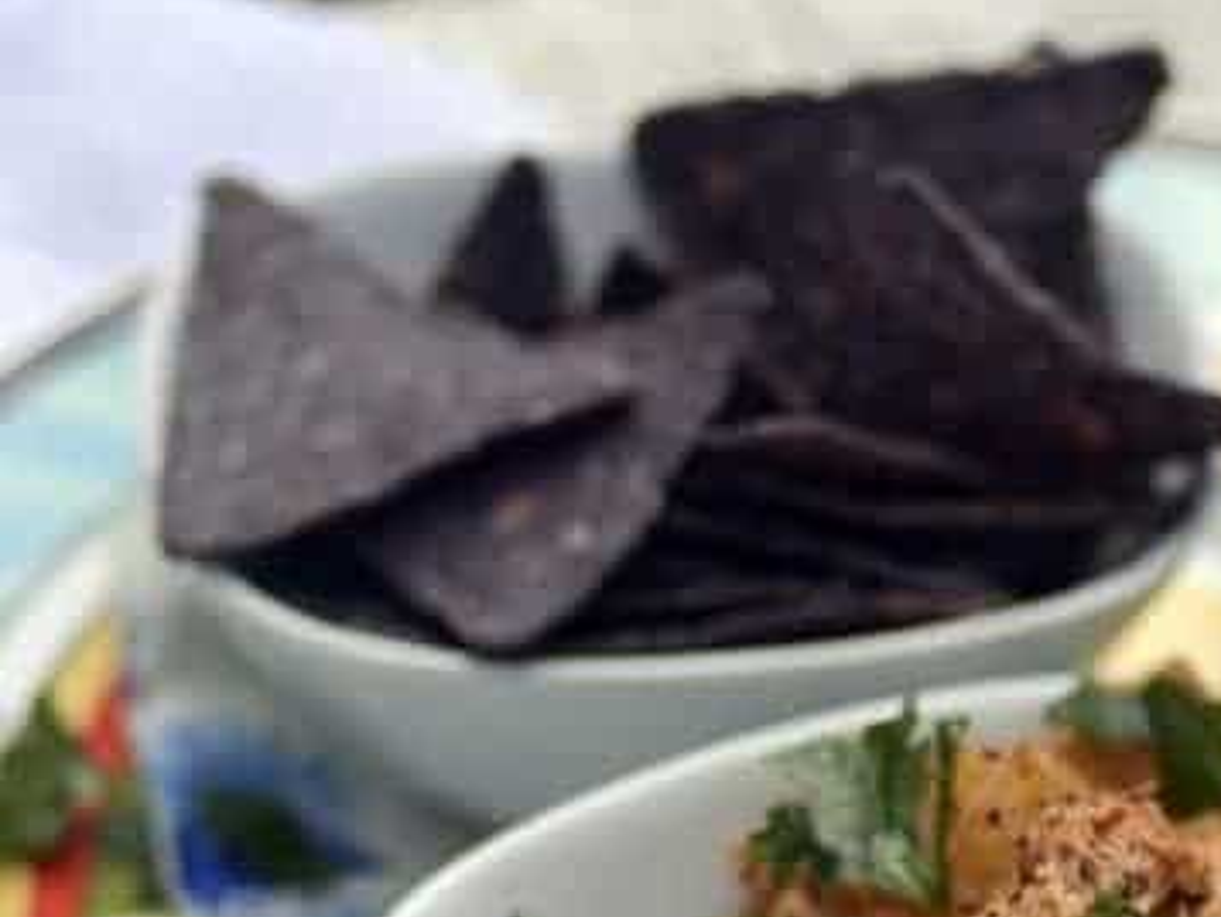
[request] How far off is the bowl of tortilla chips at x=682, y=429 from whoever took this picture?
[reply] Roughly 0.621 metres
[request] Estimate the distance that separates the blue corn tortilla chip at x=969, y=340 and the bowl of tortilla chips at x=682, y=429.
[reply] Roughly 0.033 metres
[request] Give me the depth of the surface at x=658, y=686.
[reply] Roughly 0.612 metres
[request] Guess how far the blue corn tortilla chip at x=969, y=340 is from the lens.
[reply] Roughly 0.627 metres
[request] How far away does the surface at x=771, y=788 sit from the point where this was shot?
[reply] Roughly 0.591 metres
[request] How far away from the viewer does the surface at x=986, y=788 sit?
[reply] Roughly 0.572 metres
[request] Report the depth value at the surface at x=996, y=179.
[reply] Roughly 0.655 metres
